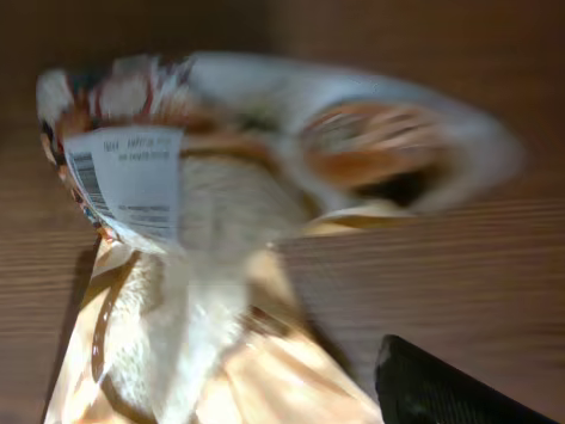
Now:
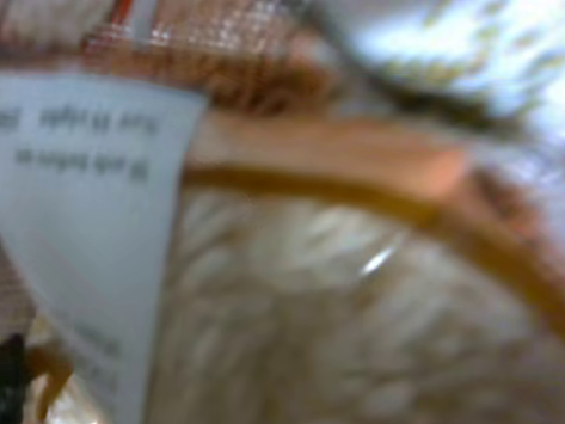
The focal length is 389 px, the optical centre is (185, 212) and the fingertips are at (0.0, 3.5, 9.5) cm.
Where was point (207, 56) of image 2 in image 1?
[181, 116]
